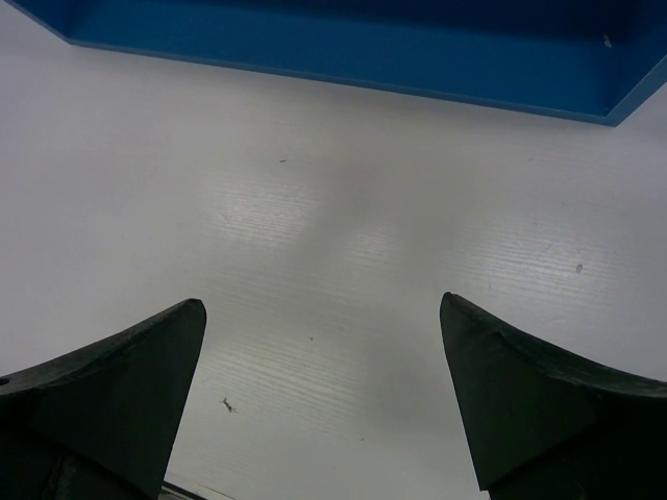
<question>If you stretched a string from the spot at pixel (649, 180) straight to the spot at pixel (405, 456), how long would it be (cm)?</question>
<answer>About 26.2 cm.</answer>
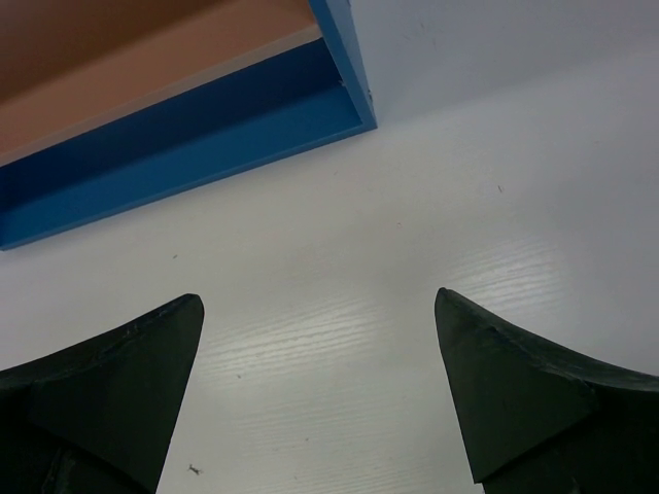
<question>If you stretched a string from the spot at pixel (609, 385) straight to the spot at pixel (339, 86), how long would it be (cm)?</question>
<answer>About 39.5 cm.</answer>
